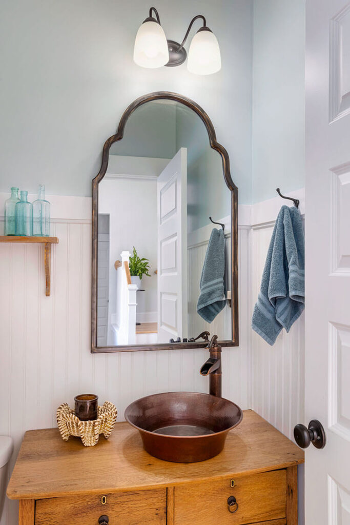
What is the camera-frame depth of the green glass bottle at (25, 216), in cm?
146.5
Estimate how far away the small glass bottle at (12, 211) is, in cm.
145.3
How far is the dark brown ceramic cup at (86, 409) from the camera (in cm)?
139.7
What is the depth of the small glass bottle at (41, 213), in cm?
150.4
